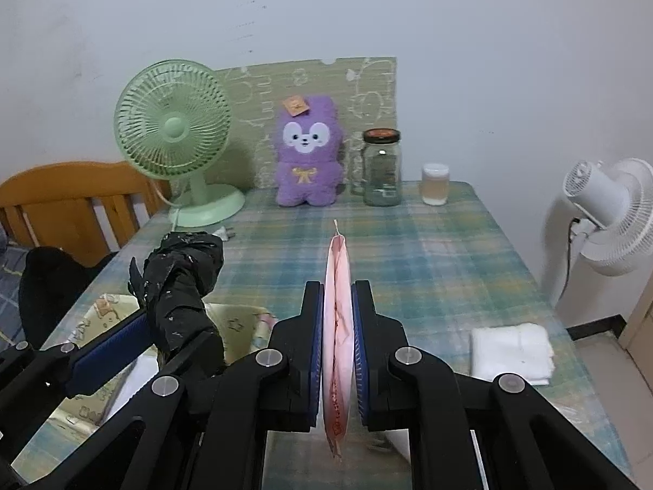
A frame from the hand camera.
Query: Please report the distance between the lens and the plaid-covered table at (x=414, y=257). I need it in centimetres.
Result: Depth: 49.8 centimetres.
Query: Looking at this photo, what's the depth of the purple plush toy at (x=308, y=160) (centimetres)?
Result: About 64.2 centimetres from the camera.
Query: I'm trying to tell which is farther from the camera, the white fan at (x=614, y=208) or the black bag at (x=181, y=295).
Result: My answer is the white fan.
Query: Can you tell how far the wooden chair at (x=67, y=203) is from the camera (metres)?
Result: It's roughly 0.786 metres from the lens.
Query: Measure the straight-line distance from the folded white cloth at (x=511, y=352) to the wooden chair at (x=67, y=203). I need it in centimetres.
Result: Straight line: 113.4 centimetres.
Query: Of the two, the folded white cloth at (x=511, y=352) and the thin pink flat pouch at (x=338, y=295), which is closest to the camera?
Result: Should be the thin pink flat pouch.
